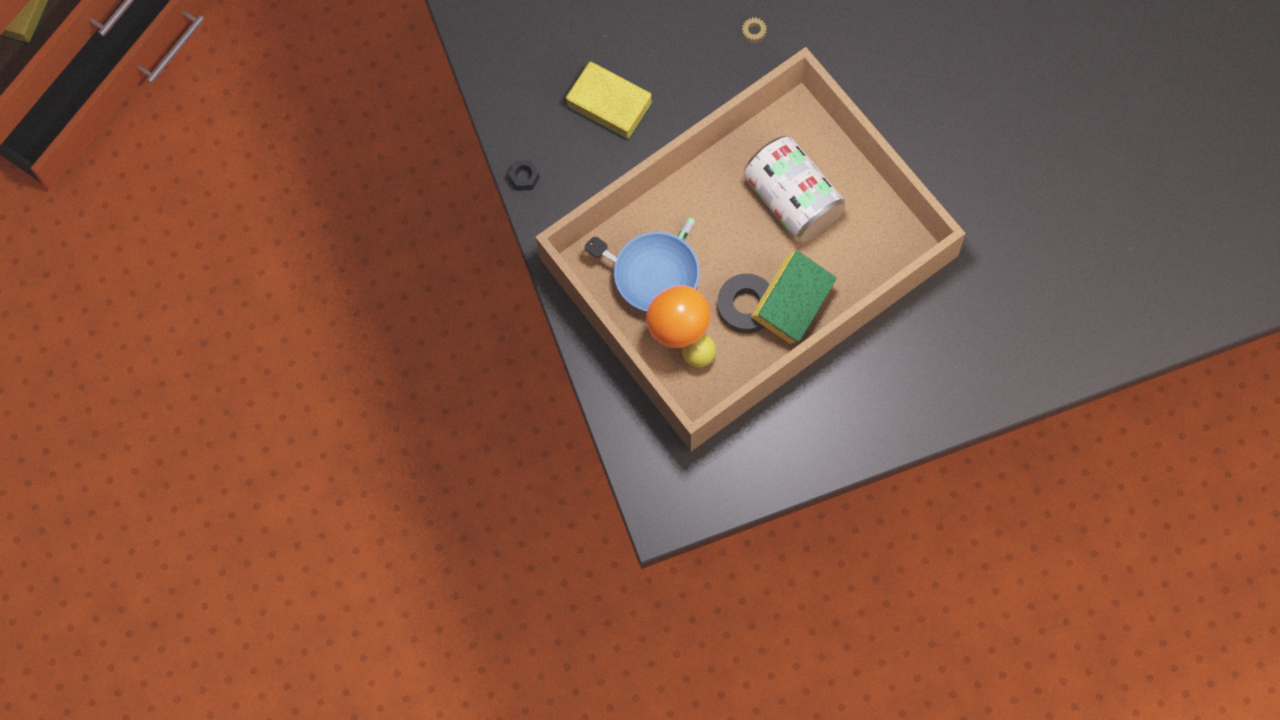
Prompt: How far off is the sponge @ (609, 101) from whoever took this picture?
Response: 263 centimeters

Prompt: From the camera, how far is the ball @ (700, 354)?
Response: 252 centimeters

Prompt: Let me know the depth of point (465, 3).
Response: 271 centimeters

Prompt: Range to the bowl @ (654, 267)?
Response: 259 centimeters

